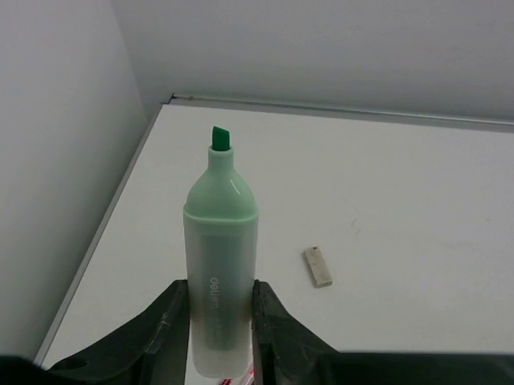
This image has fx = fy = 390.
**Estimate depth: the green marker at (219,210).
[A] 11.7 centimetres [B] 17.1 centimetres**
A

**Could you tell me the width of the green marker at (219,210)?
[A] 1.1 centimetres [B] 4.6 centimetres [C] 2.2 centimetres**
C

